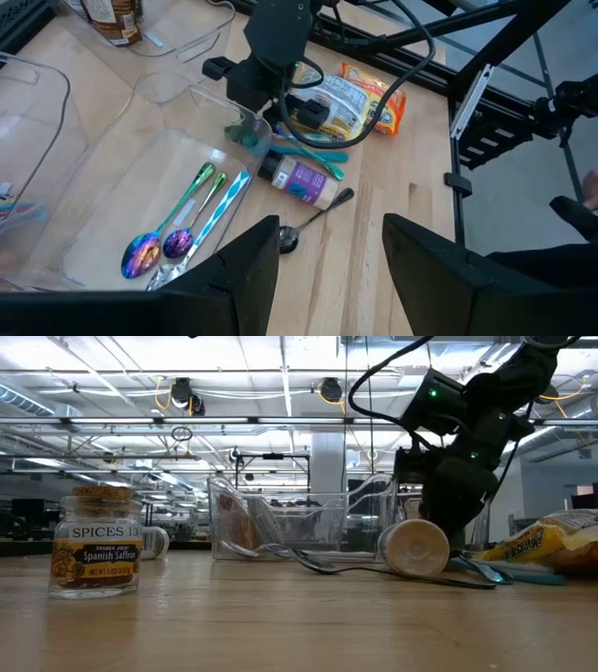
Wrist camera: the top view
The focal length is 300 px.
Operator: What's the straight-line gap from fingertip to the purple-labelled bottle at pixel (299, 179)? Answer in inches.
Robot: Around 12.1 in to the purple-labelled bottle at pixel (299, 179).
